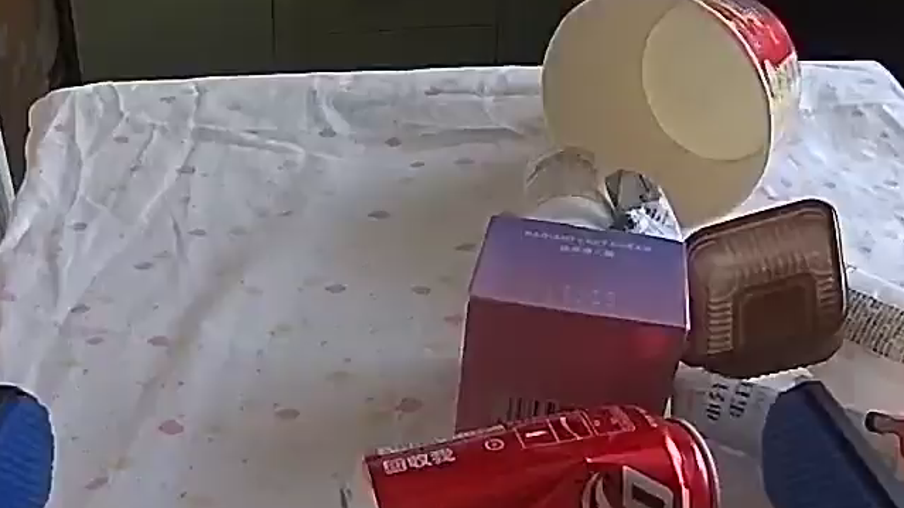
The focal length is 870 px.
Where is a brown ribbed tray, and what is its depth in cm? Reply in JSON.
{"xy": [767, 285], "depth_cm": 32.2}
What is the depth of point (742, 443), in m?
0.284
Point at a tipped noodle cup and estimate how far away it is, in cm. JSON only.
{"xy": [672, 98], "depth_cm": 43.3}
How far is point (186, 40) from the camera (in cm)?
169.9
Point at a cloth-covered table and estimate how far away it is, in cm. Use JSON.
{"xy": [191, 303], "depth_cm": 40.8}
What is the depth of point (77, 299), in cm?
40.7
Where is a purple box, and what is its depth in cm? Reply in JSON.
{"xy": [573, 317], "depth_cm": 29.1}
